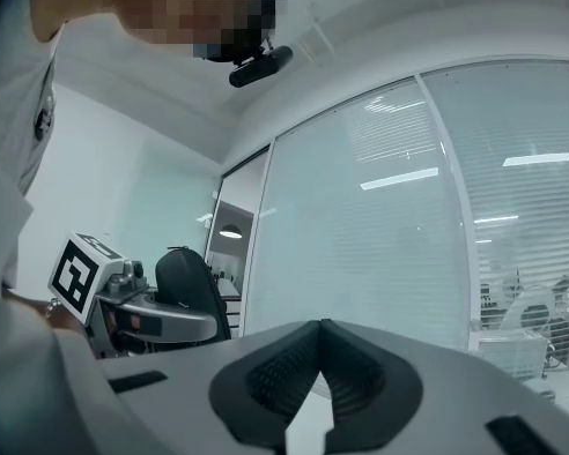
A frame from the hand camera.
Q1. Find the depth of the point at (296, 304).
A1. around 766 millimeters

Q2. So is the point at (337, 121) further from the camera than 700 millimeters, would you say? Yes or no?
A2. yes

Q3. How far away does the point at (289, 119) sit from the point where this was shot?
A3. around 1253 millimeters

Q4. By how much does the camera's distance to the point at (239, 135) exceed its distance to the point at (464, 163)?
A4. around 1548 millimeters

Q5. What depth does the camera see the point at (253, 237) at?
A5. around 1134 millimeters

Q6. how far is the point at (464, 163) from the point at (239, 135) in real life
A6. around 2097 millimeters

